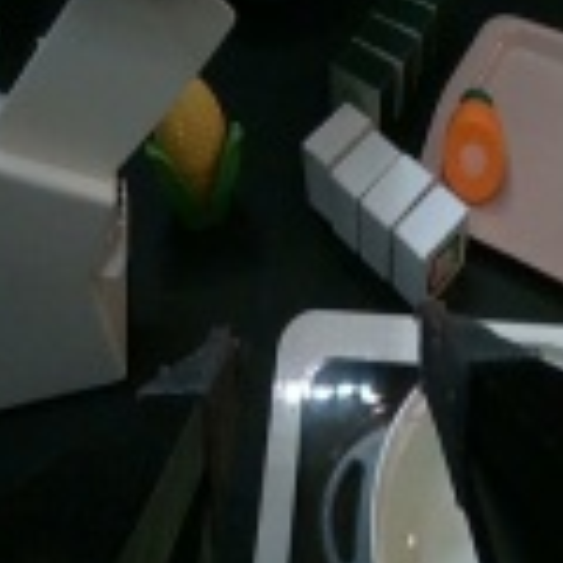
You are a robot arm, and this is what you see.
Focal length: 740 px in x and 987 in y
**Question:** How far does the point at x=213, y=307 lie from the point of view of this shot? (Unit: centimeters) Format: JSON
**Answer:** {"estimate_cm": 44.7}

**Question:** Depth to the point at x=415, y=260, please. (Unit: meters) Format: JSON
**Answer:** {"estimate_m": 0.404}

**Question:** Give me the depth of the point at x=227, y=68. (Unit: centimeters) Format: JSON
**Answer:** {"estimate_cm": 55.5}

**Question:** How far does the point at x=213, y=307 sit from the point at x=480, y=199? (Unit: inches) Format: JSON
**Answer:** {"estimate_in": 6.8}

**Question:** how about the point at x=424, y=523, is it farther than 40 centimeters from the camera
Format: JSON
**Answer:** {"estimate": false}

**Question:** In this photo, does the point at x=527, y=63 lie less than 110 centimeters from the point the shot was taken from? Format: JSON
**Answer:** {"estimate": true}

